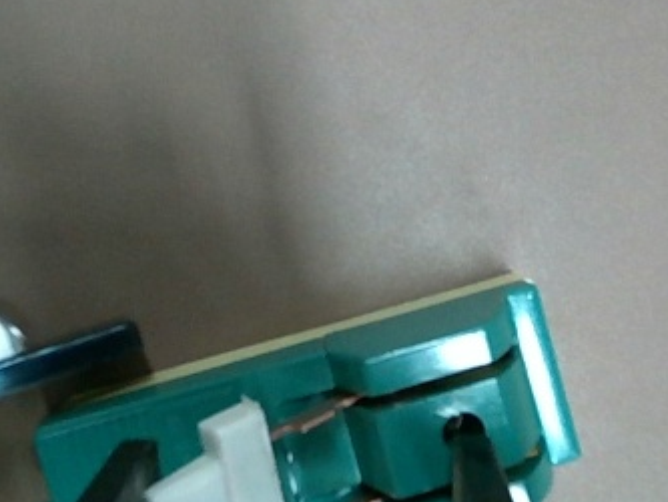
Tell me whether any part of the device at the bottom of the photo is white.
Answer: Yes, the device has a white part on it.
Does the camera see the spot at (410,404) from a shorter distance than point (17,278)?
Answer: Yes.
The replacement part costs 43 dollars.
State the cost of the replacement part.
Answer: The replacement part costs 43 dollars.
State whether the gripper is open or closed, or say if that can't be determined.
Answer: Can't tell for sure
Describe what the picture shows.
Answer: A shiny green plastic device with a white part, a strip of copper-coloured metal and dark slots lies on a plain brownish-grey surface, with a dark object at the left edge.
